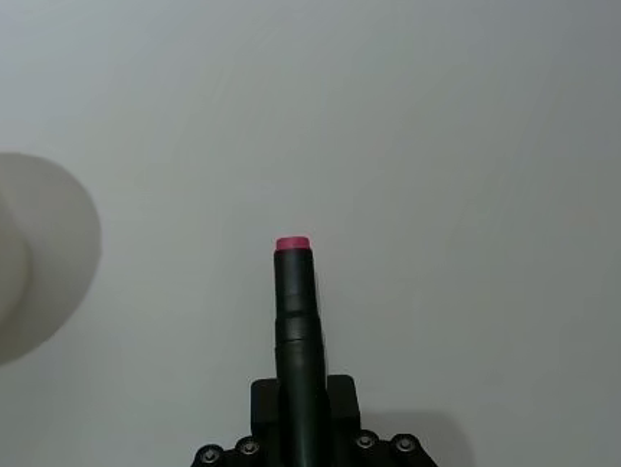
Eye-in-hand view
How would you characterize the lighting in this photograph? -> Dim, with soft shadows
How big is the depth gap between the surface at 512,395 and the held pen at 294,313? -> approximately 3.9 cm
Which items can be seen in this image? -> A black gripper, a black pen-like object with a pink tip, and a partly visible pale rounded object
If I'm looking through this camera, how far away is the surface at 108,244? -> approximately 22.7 cm
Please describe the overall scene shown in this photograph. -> A black gripper at the bottom edge holds a slender black cylindrical object with a pink tip, pointing away from the camera. The background is a plain, pale grey surface. At the left edge, a pale rounded object is partly visible beside a rounded grey area.
